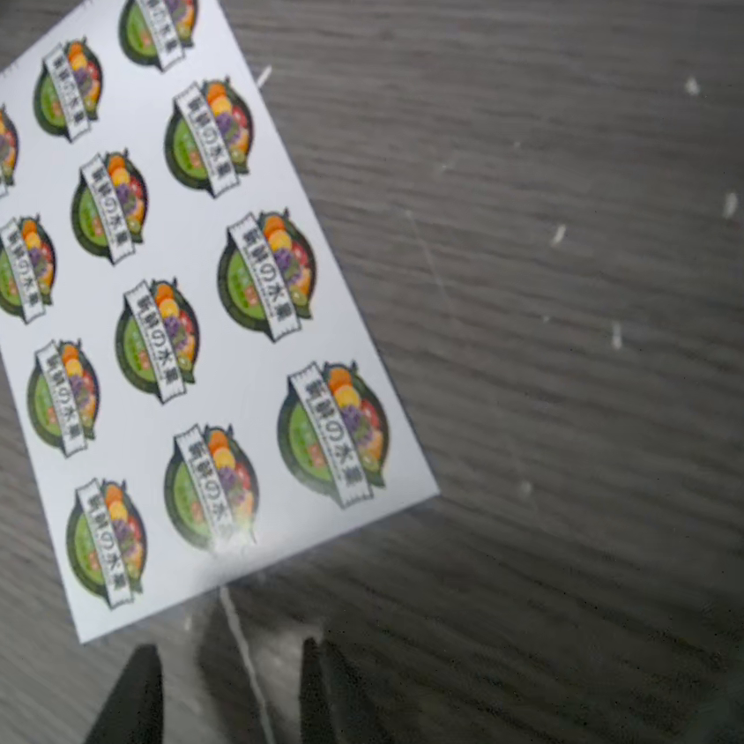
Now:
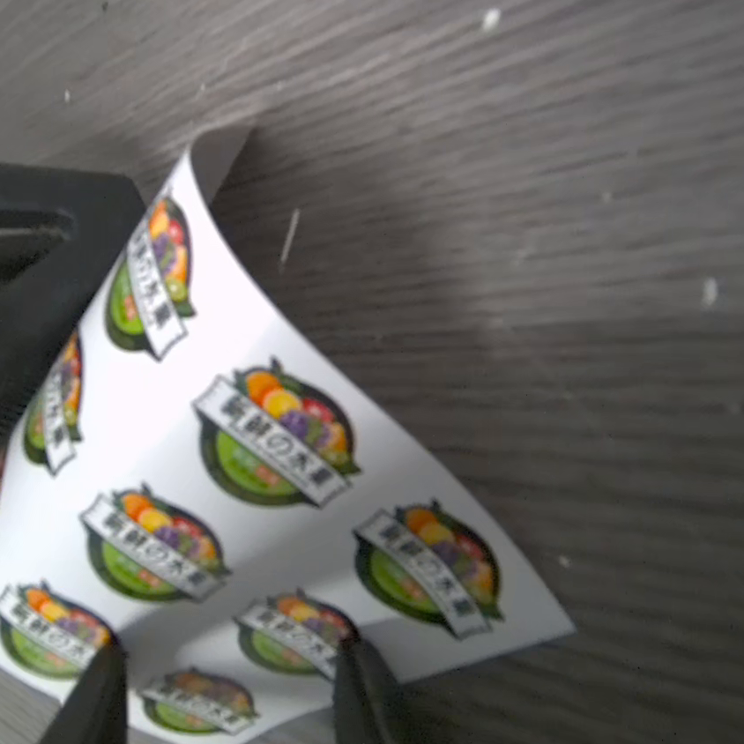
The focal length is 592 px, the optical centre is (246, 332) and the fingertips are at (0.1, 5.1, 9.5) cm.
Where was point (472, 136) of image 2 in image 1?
[438, 62]
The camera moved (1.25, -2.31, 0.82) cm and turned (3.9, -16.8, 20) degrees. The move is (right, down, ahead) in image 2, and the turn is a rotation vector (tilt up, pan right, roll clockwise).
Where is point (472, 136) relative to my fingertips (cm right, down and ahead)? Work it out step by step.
Match in image 1: (438, 62)
Lens distortion: small
Without the rotation = (438, 62) rotated by (-3.9, 16.8, -20) degrees = (527, -6)
Parallax in y = -6 - 136 = -142 px
Pixels from centre = -6 - 332 = -338 px
Depth = (focal length × move down - pixels from centre × move ahead) / parallax = (592 × (-2.31) - (-338) × 0.82) / (-142) = (-1367.52 - (-277.16)) / (-142) = -1090.36 / (-142) = 7.7 cm
Right of the camera = (x - centre x) × depth / focal length = (472 - 246) × 7.7 / 592 = 2.9 cm
Down from the camera = (y - centre y) × depth / focal length = (136 - 332) × 7.7 / 592 = -2.5 cm
Offset = (right, down, depth) - fingertips = (2.9, -2.5, 7.7) - (0.1, 5.1, 9.5) = (2.8, -7.6, -1.8) cm
Would closing now pinch that exact spot? no
